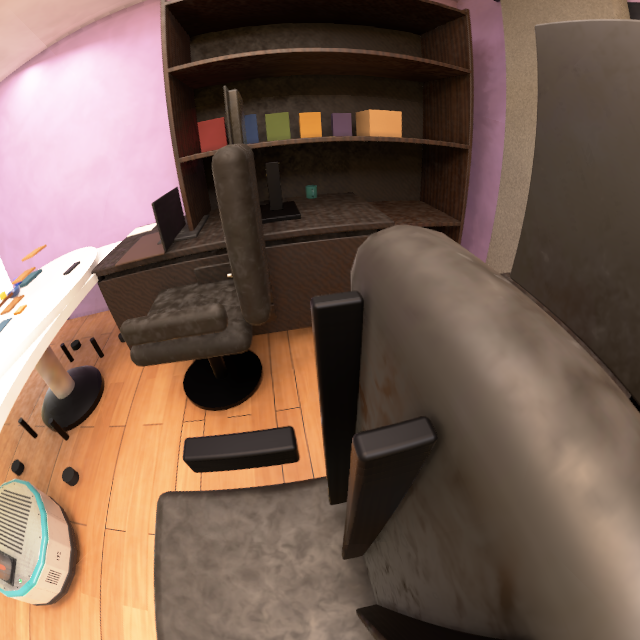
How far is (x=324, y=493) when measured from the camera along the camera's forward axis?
56.9 centimetres

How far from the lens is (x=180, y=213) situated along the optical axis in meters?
1.551

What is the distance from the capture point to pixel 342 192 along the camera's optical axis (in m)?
2.161

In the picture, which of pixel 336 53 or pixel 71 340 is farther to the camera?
pixel 71 340

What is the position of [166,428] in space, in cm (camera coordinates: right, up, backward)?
(-83.0, -58.7, -132.2)

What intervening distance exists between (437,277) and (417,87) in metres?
2.502

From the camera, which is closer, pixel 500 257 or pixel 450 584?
pixel 450 584

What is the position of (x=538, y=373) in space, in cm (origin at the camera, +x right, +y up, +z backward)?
(9.1, -2.2, -9.4)

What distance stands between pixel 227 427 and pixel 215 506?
843 mm

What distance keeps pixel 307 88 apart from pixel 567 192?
2.027 metres

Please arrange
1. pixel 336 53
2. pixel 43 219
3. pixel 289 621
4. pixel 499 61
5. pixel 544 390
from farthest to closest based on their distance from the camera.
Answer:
pixel 43 219
pixel 499 61
pixel 336 53
pixel 289 621
pixel 544 390

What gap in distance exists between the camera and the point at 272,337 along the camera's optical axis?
6.250ft

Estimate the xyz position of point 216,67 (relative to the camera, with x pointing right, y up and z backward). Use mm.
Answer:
(-572, 1396, -1076)

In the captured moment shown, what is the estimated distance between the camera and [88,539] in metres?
0.743

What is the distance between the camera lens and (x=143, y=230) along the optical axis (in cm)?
177.9

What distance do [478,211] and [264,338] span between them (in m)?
2.056

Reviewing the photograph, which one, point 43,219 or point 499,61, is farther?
point 43,219

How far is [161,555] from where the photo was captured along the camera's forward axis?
0.419 meters

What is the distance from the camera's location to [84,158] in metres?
1.510

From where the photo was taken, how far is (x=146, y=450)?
3.940 ft

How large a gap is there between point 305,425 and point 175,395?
31.68 inches

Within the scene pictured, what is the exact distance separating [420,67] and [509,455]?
2083mm

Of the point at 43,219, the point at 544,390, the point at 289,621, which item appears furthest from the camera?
the point at 43,219
